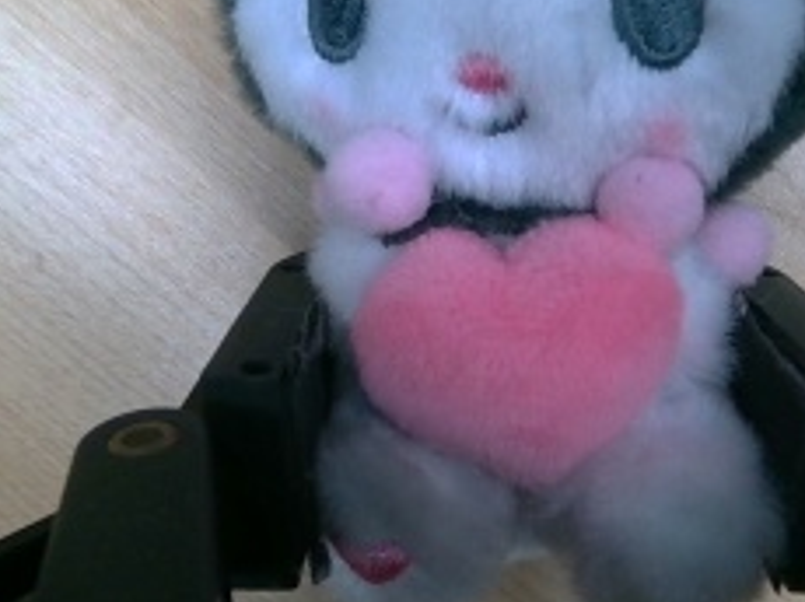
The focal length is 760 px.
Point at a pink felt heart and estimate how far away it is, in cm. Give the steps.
Location: (512, 264)
Endpoints: (385, 266), (655, 391)
Apparent size = √((655 - 385)² + (391 - 266)²) = 298 px
True size ≈ 2.4 cm
Distance from the camera = focal length · true size / apparent size = 760 · 2.4 / 298 = 6.1 cm
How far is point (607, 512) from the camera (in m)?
0.07
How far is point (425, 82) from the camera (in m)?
0.06
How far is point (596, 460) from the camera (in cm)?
6.4
